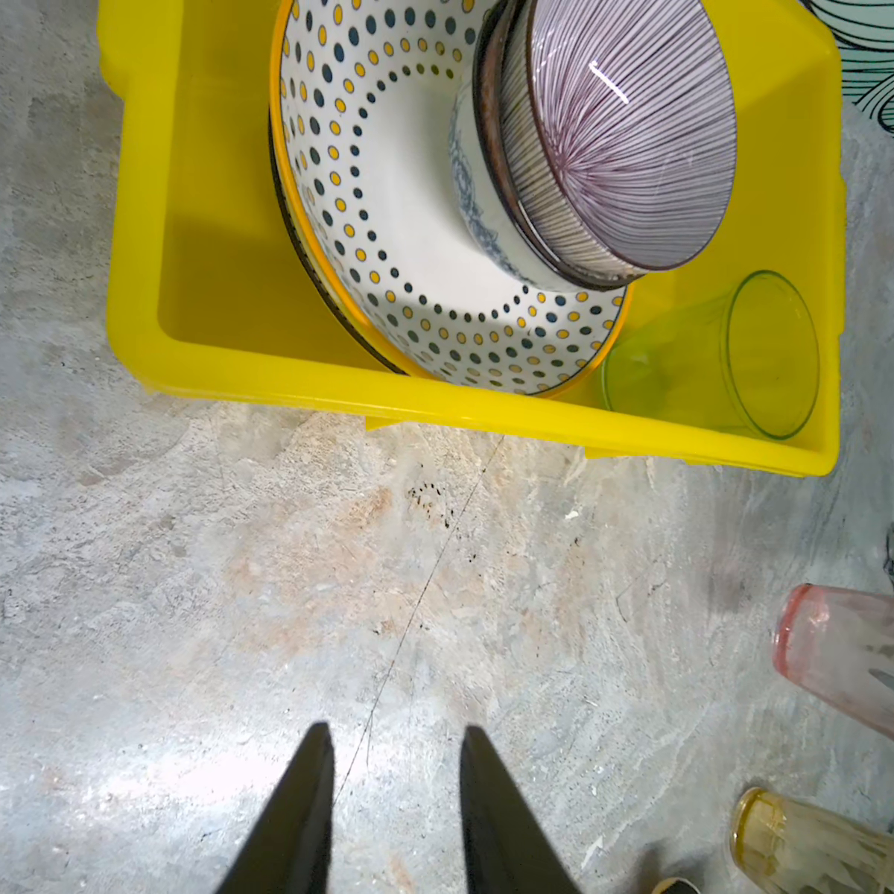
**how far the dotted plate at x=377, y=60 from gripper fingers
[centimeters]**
26.1

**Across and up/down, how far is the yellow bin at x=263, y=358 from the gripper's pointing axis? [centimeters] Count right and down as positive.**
-3.6, -4.7

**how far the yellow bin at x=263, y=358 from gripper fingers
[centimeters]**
10.1

